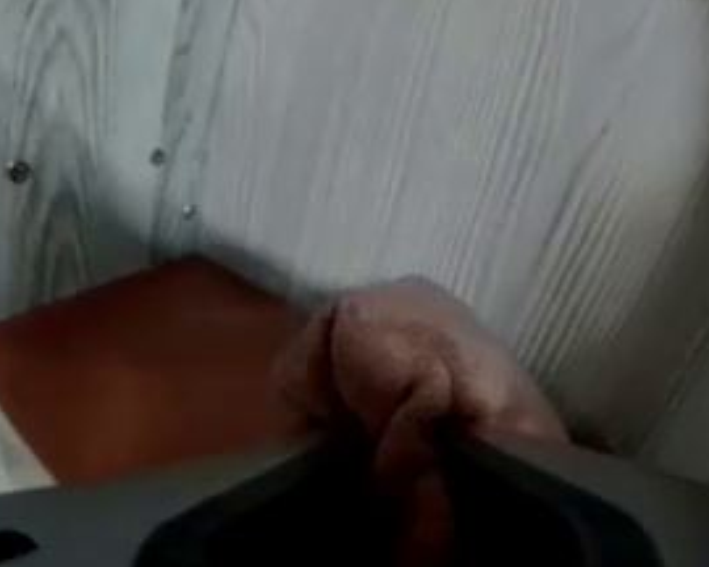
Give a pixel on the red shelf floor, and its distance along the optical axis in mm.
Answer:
[116, 350], 153 mm

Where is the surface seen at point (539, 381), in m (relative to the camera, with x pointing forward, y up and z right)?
(0.162, -0.045, 0.080)

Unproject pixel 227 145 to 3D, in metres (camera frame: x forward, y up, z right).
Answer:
(0.198, 0.071, -0.068)

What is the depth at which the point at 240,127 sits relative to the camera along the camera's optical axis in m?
0.191

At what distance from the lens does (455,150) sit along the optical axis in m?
0.147

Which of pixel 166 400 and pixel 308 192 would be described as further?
pixel 308 192

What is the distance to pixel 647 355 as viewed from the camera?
0.135 m

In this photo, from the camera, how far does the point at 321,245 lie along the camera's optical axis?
19.2cm

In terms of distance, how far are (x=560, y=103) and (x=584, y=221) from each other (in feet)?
0.149

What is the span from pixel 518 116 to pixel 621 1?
0.058 m

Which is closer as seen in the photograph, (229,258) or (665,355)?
(665,355)

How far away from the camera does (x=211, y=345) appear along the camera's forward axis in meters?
0.164

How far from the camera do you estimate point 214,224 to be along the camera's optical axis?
219 millimetres

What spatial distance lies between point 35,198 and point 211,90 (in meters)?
0.099

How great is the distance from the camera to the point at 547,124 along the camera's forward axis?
0.127 metres

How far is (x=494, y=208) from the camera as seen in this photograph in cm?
14.8

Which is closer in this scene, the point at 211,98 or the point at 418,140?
the point at 418,140

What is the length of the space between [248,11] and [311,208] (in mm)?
104

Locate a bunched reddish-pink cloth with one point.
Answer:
[408, 355]
